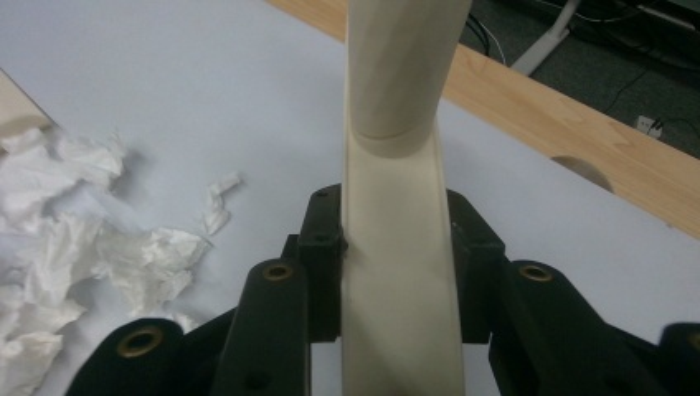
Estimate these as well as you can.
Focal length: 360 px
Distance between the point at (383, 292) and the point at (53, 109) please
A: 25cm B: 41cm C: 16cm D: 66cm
A
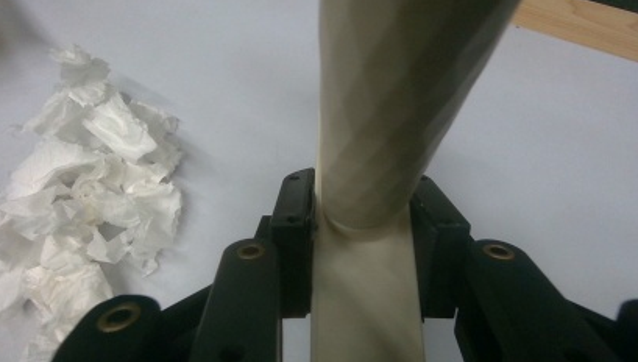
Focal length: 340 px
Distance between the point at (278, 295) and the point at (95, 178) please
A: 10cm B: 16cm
B
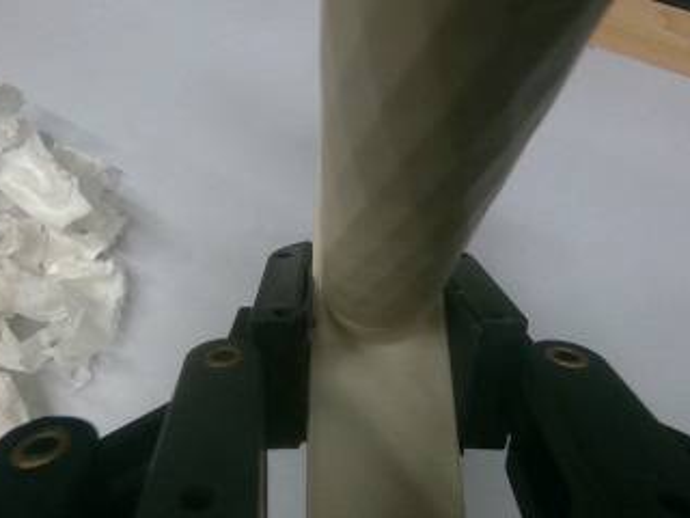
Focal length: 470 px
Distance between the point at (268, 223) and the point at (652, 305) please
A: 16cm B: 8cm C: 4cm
A
